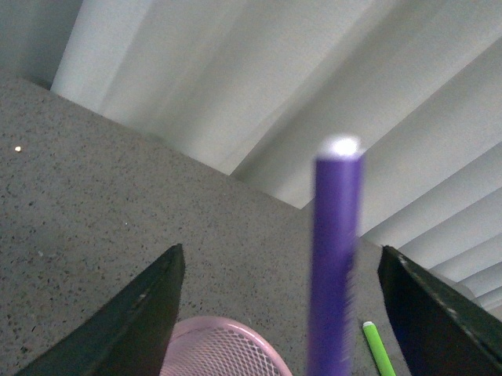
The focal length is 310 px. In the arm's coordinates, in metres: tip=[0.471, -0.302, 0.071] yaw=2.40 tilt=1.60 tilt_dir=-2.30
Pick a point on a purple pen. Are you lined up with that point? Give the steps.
Purple pen: pixel (339, 160)
Where the gripper would land if it went straight down: (278, 258)
Gap right in the image ~ -0.005 m (as if seen from straight overhead; perspective puts the point's pixel right of the landing spot)
Gap up in the image ~ 0.006 m
Image right, in the arm's axes = (cos(yaw), sin(yaw)) = (cos(2.40), sin(2.40)) = (-0.737, 0.675)
Image up, in the arm's axes = (-sin(yaw), cos(yaw)) = (-0.675, -0.737)
Move = gap right * image right + gap up * image up = -0.005 * (-0.737, 0.675) + 0.006 * (-0.675, -0.737) = (0.000, -0.008) m
Target = tip + move = (0.471, -0.302) + (0.000, -0.008) = (0.471, -0.310) m
Distance to move = sqrt(0.000**2 + (-0.008)**2) = 0.008 m
Lined up (within 0.02 m)? 0.008 < 0.02, so yes
